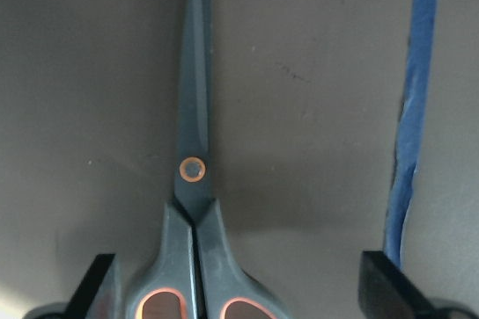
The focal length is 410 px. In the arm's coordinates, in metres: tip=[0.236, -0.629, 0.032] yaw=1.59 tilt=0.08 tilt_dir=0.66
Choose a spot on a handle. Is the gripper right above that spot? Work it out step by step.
Handle: at (170, 274)
Going straight down, the gripper lands at: (233, 230)
Error right in the image ≈ -0.028 m
Error up in the image ≈ -0.014 m
Image right, in the arm's axes = (cos(yaw), sin(yaw)) = (cos(1.59), sin(1.59)) = (-0.019, 1.000)
Image up, in the arm's axes = (-sin(yaw), cos(yaw)) = (-1.000, -0.019)
Move = error right × image right + error up × image up = -0.028 × (-0.019, 1.000) + (-0.014) × (-1.000, -0.019) = (0.015, -0.028) m
New position = tip + move = (0.236, -0.629) + (0.015, -0.028) = (0.251, -0.657) m
Length of the move = √(0.015² + (-0.028)²) = 0.032 m
Lined up (within 0.02 m)? 0.032 ≥ 0.02, so no
